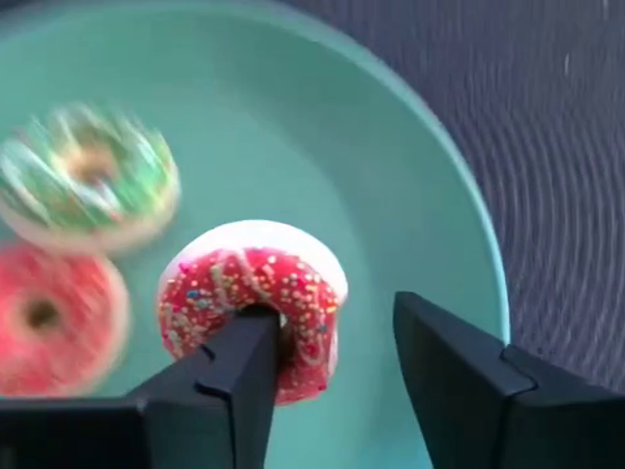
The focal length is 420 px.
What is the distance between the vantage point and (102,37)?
13.0 cm

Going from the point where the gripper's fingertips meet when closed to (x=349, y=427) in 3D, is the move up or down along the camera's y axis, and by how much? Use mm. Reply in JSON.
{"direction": "down", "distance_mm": 43}

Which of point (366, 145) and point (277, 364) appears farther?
point (366, 145)

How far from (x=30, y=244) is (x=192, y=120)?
6.3 cm

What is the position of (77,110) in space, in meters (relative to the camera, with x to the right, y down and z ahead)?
(-0.071, -0.037, 0.124)

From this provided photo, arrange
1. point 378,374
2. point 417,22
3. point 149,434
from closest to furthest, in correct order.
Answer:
point 149,434 → point 378,374 → point 417,22

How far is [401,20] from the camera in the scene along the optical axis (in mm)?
166

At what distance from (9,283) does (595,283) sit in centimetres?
19.3

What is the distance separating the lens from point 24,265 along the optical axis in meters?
0.115

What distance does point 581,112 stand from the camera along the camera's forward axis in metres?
0.168

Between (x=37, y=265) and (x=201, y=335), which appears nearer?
(x=201, y=335)

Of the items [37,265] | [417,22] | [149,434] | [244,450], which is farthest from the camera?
[417,22]

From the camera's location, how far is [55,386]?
0.362 feet

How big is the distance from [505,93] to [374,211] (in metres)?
0.075

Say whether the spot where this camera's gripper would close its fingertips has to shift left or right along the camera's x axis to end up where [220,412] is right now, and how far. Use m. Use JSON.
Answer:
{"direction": "left", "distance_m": 0.020}

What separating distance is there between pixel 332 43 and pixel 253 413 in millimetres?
113

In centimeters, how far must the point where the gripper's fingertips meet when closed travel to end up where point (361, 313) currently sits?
3.3

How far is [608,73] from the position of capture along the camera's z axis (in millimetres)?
172

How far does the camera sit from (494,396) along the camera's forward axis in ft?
0.201

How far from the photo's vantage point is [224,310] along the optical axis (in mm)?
90

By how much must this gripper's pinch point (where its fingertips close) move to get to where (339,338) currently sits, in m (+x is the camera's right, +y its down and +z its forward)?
(0.000, 0.015, 0.030)

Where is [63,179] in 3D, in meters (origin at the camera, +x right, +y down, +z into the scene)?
(-0.068, -0.015, 0.112)

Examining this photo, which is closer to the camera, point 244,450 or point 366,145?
point 244,450

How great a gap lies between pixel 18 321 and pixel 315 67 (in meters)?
0.116

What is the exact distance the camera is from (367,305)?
0.463 feet

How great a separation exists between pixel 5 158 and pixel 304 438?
11.8 centimetres

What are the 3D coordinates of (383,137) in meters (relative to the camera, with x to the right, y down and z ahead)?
(0.024, -0.032, 0.141)
